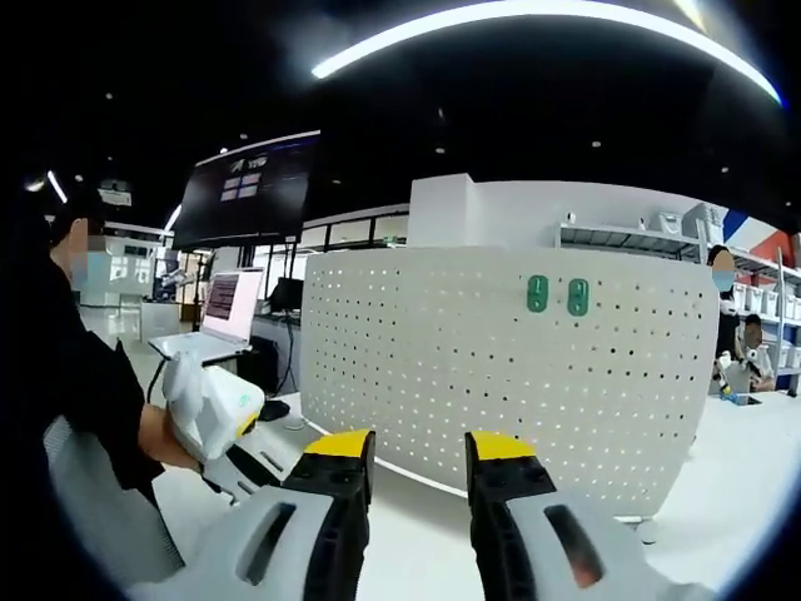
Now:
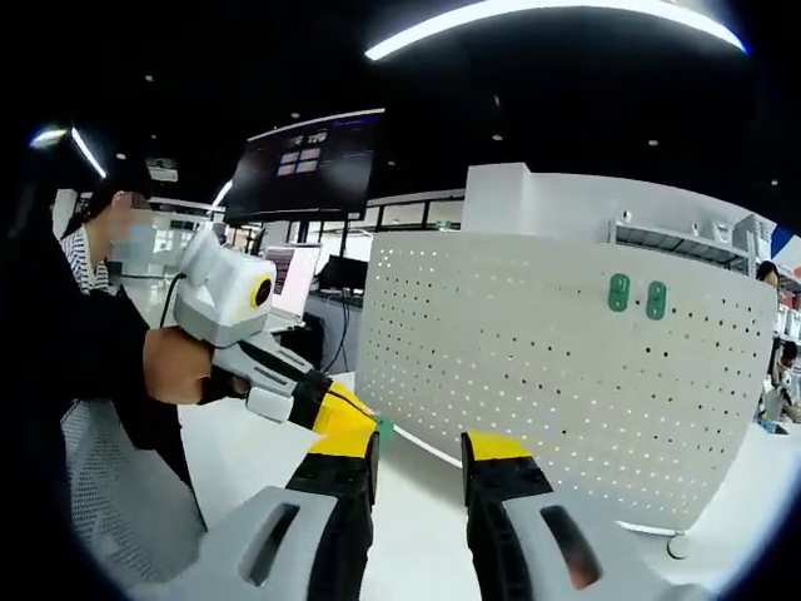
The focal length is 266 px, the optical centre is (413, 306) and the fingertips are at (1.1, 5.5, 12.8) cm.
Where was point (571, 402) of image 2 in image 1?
[519, 407]
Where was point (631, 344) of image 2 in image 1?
[576, 344]
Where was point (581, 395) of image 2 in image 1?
[528, 399]
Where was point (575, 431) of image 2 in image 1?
[527, 435]
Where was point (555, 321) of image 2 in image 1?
[498, 329]
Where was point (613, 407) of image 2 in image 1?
[564, 408]
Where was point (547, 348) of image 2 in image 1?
[489, 357]
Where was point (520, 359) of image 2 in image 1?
[462, 370]
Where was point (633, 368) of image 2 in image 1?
[580, 367]
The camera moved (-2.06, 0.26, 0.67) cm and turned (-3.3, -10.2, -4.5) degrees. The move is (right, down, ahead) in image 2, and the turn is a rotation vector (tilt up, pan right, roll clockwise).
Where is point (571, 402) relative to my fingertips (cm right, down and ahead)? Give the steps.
In image 1: (519, 407)
Lens distortion: too large to triangulate
Depth ≈ 27.5 cm
Right of the camera ≈ 19.8 cm
Down from the camera ≈ 12.0 cm
Offset = (right, down, depth) - fingertips = (19.8, 12.0, 27.5) - (1.1, 5.5, 12.8) = (18.7, 6.5, 14.7) cm
Would the fingertips close on that exact spot? no
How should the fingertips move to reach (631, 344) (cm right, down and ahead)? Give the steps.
In image 1: (576, 344)
Lens distortion: too large to triangulate
Depth ≈ 22.9 cm
Right of the camera ≈ 25.3 cm
Down from the camera ≈ 4.4 cm
Offset = (right, down, depth) - fingertips = (25.3, 4.4, 22.9) - (1.1, 5.5, 12.8) = (24.2, -1.1, 10.1) cm
Would the fingertips close on that exact spot? no
